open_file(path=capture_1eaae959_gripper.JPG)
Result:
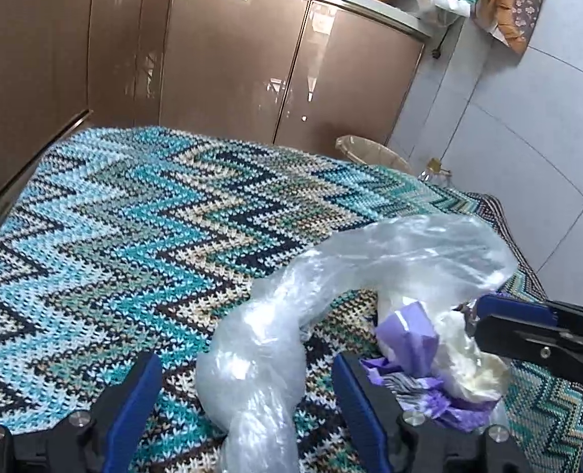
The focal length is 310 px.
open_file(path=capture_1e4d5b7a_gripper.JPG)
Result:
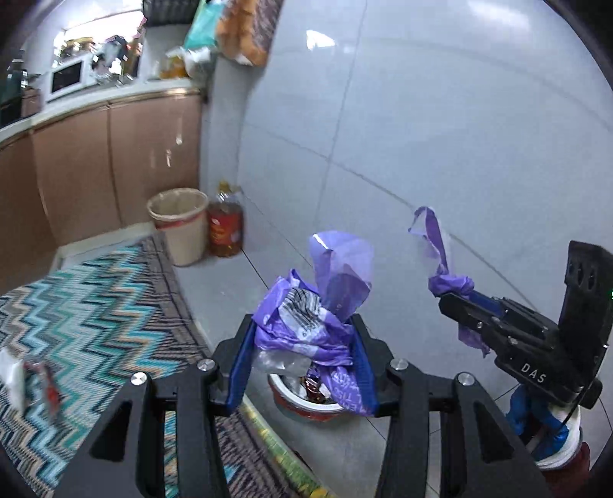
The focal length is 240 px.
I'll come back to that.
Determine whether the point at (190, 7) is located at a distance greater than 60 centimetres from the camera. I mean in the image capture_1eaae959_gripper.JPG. Yes.
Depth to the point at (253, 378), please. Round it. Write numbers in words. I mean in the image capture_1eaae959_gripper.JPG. Ten centimetres.
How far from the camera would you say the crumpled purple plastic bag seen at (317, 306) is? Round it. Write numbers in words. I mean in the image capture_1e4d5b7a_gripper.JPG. Ten centimetres.
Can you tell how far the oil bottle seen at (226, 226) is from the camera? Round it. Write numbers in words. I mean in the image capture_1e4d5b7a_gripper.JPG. Ninety-nine centimetres.
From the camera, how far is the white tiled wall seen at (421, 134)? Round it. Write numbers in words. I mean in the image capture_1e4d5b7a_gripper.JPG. Thirty-one centimetres.
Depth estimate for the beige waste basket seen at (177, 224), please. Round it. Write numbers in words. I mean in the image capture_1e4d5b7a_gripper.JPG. Eighty-one centimetres.
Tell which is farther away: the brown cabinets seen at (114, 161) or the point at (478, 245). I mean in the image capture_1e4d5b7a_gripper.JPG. The brown cabinets seen at (114, 161).
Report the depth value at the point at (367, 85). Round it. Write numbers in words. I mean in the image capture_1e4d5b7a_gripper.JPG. Thirty-six centimetres.
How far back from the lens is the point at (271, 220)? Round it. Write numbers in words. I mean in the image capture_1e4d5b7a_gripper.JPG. Eighty-two centimetres.
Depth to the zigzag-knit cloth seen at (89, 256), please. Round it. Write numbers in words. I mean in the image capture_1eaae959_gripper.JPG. Sixteen centimetres.
